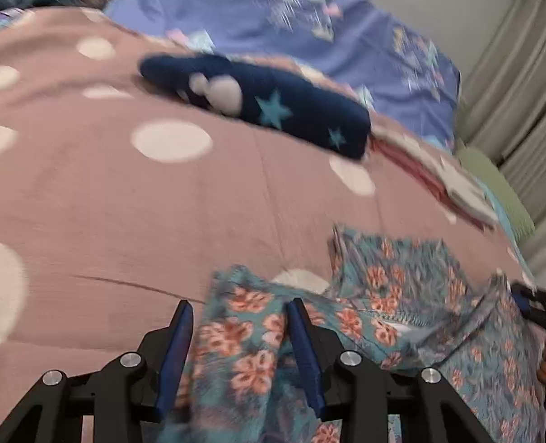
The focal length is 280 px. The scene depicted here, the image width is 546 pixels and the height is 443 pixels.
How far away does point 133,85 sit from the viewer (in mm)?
360

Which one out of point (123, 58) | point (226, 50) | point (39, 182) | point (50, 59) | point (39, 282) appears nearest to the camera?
point (39, 282)

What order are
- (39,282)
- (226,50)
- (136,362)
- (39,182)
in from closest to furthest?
(136,362) < (39,282) < (39,182) < (226,50)

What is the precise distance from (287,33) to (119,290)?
95.6cm

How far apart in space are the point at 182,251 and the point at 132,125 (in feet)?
0.484

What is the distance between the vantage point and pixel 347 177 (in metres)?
0.296

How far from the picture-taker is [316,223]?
0.211 m

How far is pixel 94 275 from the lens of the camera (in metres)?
0.121

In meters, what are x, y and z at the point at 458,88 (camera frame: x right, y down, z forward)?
(0.950, -0.676, 1.050)

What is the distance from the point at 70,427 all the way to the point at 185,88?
1.418 feet

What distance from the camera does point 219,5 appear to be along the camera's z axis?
690 millimetres

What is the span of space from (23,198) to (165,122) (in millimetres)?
150

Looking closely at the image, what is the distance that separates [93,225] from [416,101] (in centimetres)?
123.9

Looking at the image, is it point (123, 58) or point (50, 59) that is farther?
point (123, 58)

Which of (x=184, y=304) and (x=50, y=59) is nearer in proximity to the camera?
(x=184, y=304)

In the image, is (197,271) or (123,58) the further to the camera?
(123,58)

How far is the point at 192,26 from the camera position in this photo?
68.6 cm

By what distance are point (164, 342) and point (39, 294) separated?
86 mm

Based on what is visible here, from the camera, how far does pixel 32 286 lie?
0.330 ft

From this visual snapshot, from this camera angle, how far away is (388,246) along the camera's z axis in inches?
9.17

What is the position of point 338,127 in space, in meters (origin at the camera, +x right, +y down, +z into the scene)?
(0.090, -0.127, 0.354)

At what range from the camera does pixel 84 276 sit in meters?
0.118

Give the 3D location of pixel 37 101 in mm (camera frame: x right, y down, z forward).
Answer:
(-271, -150, 216)
